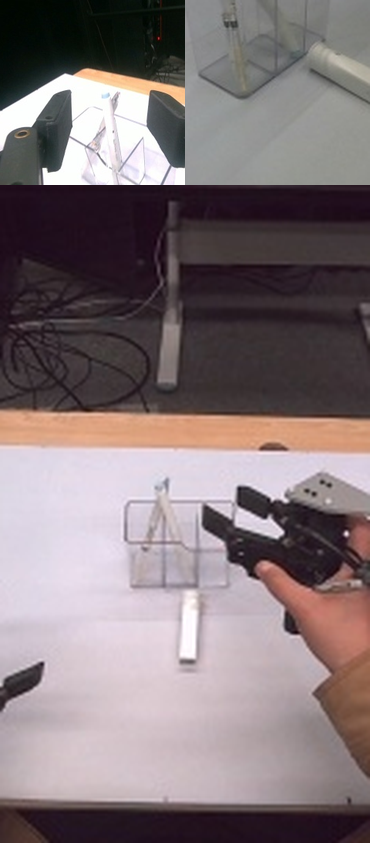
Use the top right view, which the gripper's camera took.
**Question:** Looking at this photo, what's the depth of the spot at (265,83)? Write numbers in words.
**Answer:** Thirty-one centimetres.

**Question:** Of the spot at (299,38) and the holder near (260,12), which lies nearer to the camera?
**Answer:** The holder near (260,12).

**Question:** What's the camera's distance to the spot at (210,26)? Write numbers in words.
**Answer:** Twenty-seven centimetres.

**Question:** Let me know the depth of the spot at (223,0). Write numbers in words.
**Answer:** Twenty-four centimetres.

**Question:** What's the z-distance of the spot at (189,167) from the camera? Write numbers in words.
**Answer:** Twenty-four centimetres.

